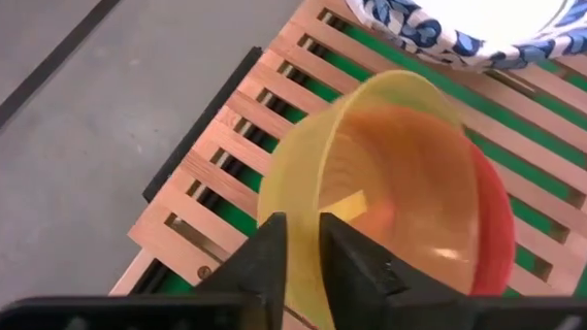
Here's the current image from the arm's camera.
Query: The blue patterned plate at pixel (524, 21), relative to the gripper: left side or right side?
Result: Right
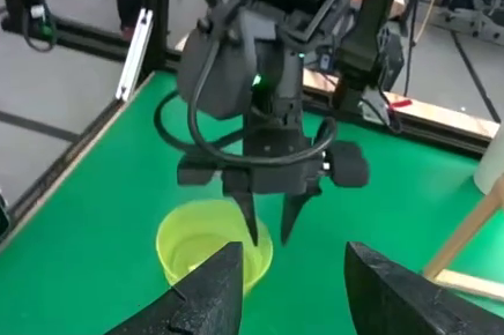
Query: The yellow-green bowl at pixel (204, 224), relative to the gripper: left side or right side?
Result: Left
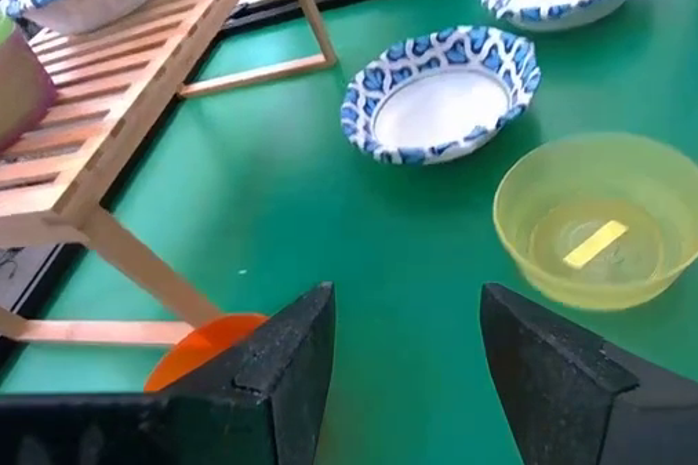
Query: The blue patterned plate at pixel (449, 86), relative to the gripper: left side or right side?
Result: Right
